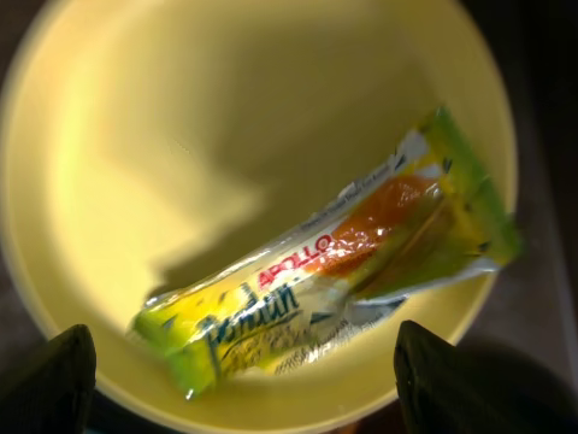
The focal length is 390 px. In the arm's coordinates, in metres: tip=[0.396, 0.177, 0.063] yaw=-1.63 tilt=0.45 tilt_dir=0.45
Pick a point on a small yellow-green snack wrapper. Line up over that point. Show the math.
Small yellow-green snack wrapper: at (325, 289)
Spot straight below the gripper: (269, 303)
Gap right in the picture ~ 0.021 m
Gap up in the picture ~ 0.006 m
Picture right, in the arm's axes = (cos(yaw), sin(yaw)) = (cos(-1.63), sin(-1.63)) = (-0.059, -0.998)
Picture up, in the arm's axes = (-sin(yaw), cos(yaw)) = (0.998, -0.059)
Move = gap right * picture right + gap up * picture up = 0.021 * (-0.059, -0.998) + 0.006 * (0.998, -0.059) = (0.005, -0.021) m
Goal = tip + move = (0.396, 0.177) + (0.005, -0.021) = (0.401, 0.156) m
Distance to move = sqrt(0.005**2 + (-0.021)**2) = 0.022 m
Lined up before the move (within 0.02 m)? 0.022 >= 0.02, so no
